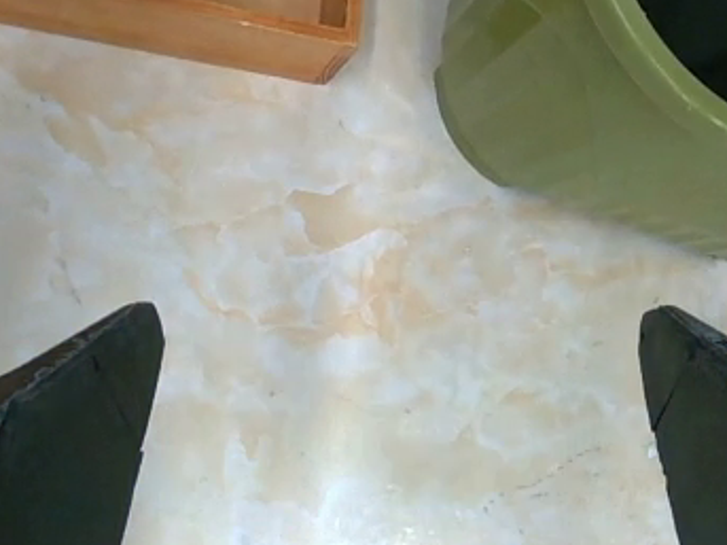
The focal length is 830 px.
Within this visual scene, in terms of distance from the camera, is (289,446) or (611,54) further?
(289,446)

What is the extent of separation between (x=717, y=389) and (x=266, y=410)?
264 mm

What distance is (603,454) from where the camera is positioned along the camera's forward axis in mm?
406

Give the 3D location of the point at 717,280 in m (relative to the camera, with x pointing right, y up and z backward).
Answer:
(0.192, -0.005, -0.442)

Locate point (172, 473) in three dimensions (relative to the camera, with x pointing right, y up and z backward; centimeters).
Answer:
(-7.7, -8.1, -34.2)

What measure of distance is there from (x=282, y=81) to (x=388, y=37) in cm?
6.0

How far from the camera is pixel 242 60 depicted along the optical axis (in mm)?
361

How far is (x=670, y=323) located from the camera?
13.2 cm

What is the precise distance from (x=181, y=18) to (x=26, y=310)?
0.130 m

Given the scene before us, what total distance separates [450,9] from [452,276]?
12.6 cm

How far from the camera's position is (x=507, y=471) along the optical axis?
0.388 metres

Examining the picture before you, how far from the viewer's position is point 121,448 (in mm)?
134

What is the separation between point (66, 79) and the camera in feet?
1.137

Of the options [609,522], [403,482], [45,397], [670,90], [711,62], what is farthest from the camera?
[609,522]

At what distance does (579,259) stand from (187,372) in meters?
0.200

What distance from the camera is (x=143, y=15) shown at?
32.2 centimetres

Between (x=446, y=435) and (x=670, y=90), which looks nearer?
(x=670, y=90)

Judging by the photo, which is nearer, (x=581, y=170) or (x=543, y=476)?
(x=581, y=170)

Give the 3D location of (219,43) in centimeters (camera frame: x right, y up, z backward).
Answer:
(-6.0, 9.6, -34.5)

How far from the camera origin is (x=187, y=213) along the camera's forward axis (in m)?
0.356

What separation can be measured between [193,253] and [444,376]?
0.126m

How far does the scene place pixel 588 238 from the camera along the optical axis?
419 mm

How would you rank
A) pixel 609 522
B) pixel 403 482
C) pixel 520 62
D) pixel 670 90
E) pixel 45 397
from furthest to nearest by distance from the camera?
1. pixel 609 522
2. pixel 403 482
3. pixel 520 62
4. pixel 670 90
5. pixel 45 397
